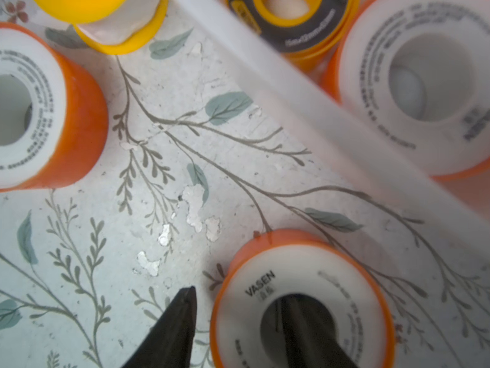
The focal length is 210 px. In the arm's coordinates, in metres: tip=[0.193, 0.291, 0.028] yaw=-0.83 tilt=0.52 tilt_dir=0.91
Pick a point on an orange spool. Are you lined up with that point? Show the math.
Orange spool: pixel (61, 141)
Spot straight below the gripper: (238, 301)
Error right in the picture: about -0.079 m
Error up in the picture: about 0.067 m
Picture right, in the arm's axes = (cos(yaw), sin(yaw)) = (cos(-0.83), sin(-0.83)) = (0.675, -0.738)
Picture up, in the arm's axes = (-sin(yaw), cos(yaw)) = (0.738, 0.675)
Move = error right * picture right + error up * picture up = -0.079 * (0.675, -0.738) + 0.067 * (0.738, 0.675) = (-0.004, 0.104) m
Target = tip + move = (0.193, 0.291) + (-0.004, 0.104) = (0.189, 0.395) m
Distance to move = sqrt((-0.004)^2 + 0.104^2) = 0.104 m
Lined up (within 0.02 m)? 0.104 >= 0.02, so no
